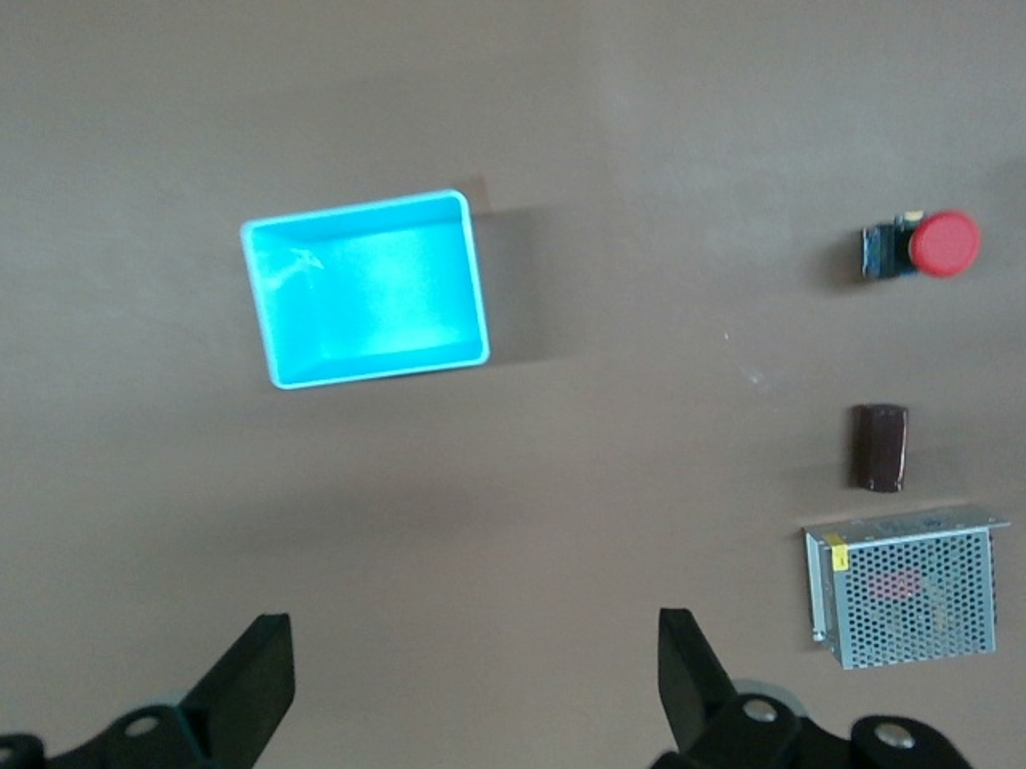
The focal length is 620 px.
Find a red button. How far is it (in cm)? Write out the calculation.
Pixel: (946, 241)
Edge pixels: (911, 243), (980, 243)
Span in pixels = 980 - 911 = 69 px
Real span ≈ 4.0 cm
Distance from the camera = focal length * real span / span in pixels = 620 * 4.0 / 69 = 35.9 cm
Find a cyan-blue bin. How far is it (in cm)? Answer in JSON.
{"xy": [364, 289], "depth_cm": 46.4}
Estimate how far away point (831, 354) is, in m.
0.45
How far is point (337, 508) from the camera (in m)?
0.49
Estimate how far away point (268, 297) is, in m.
0.40
